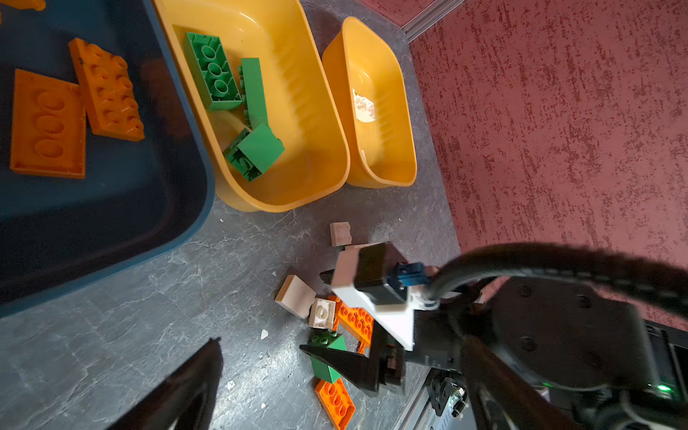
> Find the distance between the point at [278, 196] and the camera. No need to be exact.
0.29 metres
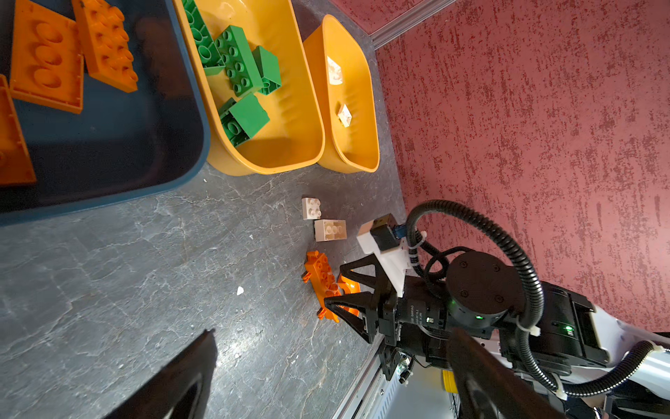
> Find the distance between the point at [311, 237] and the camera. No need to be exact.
0.38 metres
